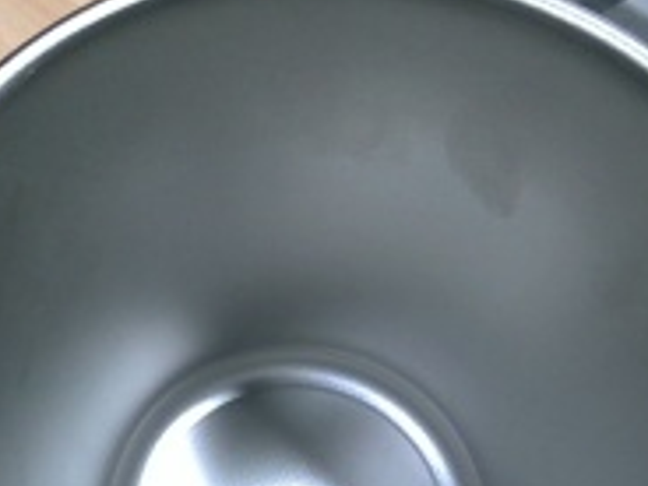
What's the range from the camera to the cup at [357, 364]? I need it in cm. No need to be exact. 11 cm
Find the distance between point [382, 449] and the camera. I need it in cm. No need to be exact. 11 cm
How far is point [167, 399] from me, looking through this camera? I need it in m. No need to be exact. 0.11 m
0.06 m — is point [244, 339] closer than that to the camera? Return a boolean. false
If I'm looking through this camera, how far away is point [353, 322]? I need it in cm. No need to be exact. 11 cm
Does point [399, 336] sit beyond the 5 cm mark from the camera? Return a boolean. true
